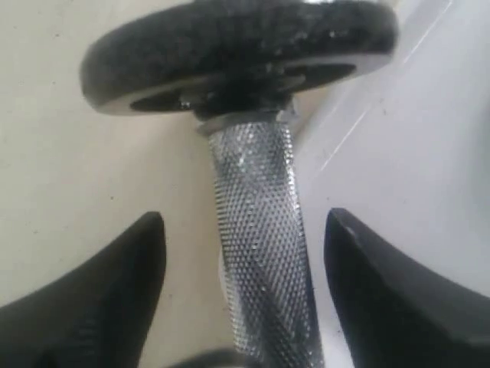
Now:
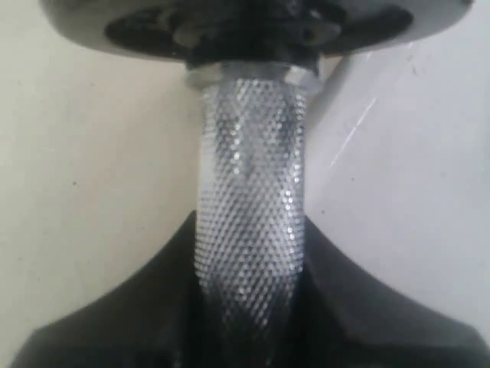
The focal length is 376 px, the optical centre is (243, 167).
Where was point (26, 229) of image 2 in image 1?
[71, 240]
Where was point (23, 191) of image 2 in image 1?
[71, 208]
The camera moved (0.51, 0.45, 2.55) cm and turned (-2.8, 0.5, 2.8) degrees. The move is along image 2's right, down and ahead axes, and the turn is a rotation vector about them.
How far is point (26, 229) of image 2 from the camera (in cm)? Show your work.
Same point in image 1: (71, 240)
Lens distortion: small
With the camera's turn undone = (71, 240) rotated by (2.8, -0.5, -2.8) degrees = (72, 230)
Disparity in x = 72 − 26 = 46 px
Pixels from centre = 72 − 243 = -171 px
Depth = (focal length × move right − pixels from centre × move ahead) ÷ disparity = (376 × 0.51 − (-171) × 2.55) ÷ 46 = (191.76 − (-436.05)) ÷ 46 = 627.81 ÷ 46 = 13.6 cm
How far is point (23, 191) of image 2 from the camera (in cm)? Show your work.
Same point in image 1: (71, 208)
Lens distortion: small
With the camera's turn undone = (71, 208) rotated by (2.8, -0.5, -2.8) degrees = (70, 198)
Disparity in x = 70 − 23 = 47 px
Pixels from centre = 70 − 243 = -173 px
Depth = (focal length × move right − pixels from centre × move ahead) ÷ disparity = (376 × 0.51 − (-173) × 2.55) ÷ 47 = (191.76 − (-441.15)) ÷ 47 = 632.91 ÷ 47 = 13.5 cm
